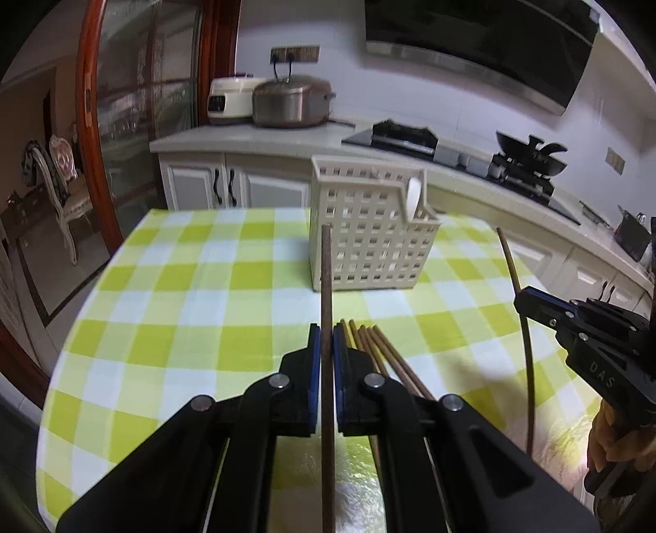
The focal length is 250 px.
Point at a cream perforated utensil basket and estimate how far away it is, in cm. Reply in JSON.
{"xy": [368, 230], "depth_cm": 26.3}
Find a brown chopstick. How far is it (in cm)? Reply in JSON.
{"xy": [325, 279], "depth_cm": 14.9}
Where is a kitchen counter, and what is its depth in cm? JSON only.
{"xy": [253, 135], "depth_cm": 69.6}
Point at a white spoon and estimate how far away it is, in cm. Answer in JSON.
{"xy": [415, 197], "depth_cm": 30.2}
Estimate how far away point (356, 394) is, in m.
0.072
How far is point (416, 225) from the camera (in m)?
0.266
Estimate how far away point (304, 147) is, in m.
0.598
